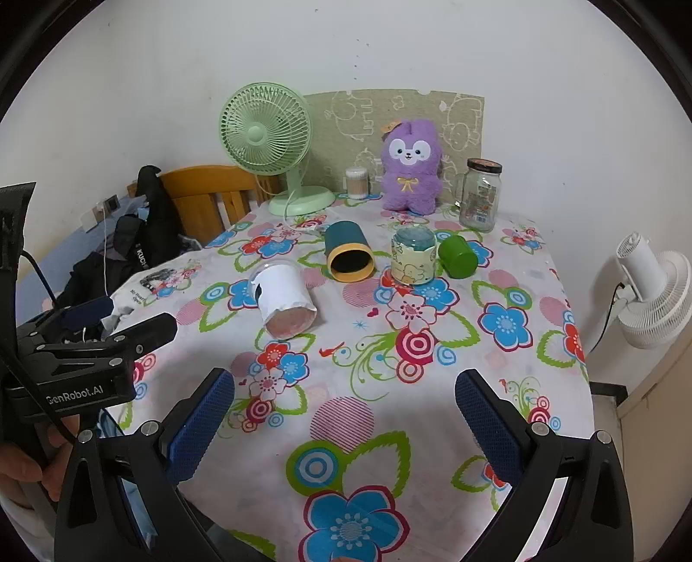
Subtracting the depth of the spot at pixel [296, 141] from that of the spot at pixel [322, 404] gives -22.4 centimeters.
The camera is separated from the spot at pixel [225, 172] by 74.9 centimeters.
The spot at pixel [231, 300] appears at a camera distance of 38.3 centimeters.
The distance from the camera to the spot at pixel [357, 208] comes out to 60.8 centimeters.
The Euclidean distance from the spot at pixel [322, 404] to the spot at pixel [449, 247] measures 28.1 centimeters.
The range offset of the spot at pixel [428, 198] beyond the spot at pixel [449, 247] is 16.1 centimeters.
